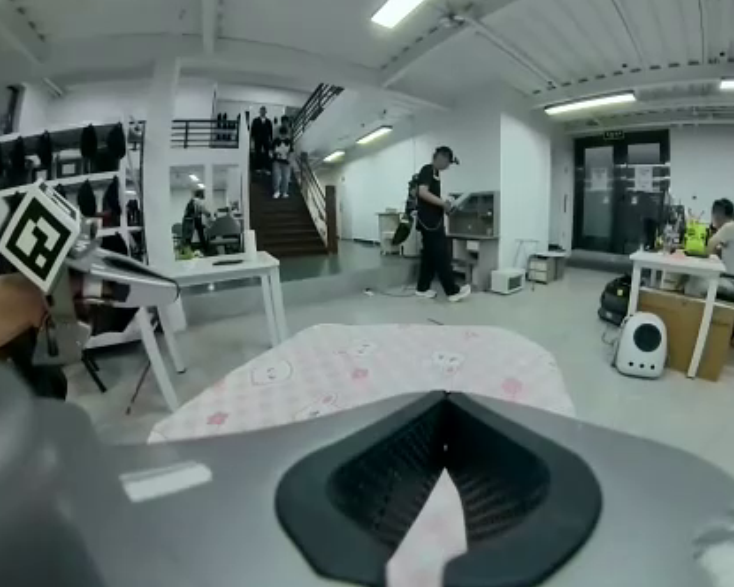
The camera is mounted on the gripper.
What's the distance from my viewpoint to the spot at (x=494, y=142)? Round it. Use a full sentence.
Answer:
The scene depth at the spot at (x=494, y=142) is 2.8 meters.
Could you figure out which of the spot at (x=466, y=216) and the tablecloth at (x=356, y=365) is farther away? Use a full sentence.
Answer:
Checking the spot at (x=466, y=216) against the tablecloth at (x=356, y=365), the farther from the camera turns out to be the spot at (x=466, y=216).
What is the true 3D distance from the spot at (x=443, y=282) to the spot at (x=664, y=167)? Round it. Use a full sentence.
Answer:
Between the spot at (x=443, y=282) and the spot at (x=664, y=167), the distance is 4.3 meters.
